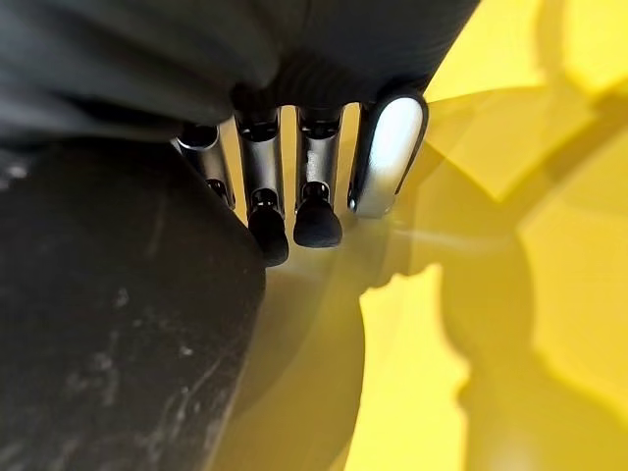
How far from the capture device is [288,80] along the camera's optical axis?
0.07 m

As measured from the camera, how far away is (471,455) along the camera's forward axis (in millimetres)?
86

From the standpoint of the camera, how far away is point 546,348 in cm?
8.2

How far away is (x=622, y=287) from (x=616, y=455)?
43 mm

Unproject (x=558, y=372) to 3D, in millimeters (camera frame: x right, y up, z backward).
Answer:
(71, -33, -84)

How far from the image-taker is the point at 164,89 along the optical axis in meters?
0.05

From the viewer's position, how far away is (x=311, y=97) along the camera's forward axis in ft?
0.25

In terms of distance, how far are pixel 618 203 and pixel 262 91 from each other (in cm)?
10.9

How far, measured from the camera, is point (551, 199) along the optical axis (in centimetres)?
10.3

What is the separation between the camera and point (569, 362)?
84 millimetres

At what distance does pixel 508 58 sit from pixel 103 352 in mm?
168

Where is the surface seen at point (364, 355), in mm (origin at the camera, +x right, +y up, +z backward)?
(23, -37, -110)

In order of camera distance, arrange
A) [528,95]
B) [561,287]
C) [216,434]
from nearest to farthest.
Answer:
[216,434]
[561,287]
[528,95]

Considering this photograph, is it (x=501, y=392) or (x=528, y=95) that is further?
(x=528, y=95)

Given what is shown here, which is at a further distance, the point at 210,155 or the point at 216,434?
the point at 210,155

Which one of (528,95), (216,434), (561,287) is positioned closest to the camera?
(216,434)

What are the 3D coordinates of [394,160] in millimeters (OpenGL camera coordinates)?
(28, 26, -90)

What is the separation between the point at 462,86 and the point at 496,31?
2.3 centimetres

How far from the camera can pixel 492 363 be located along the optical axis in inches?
3.63

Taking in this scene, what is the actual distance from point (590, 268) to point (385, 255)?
0.195 feet

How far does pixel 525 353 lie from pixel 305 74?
91 millimetres

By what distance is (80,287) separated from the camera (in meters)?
0.04

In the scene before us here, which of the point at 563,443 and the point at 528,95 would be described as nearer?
the point at 563,443
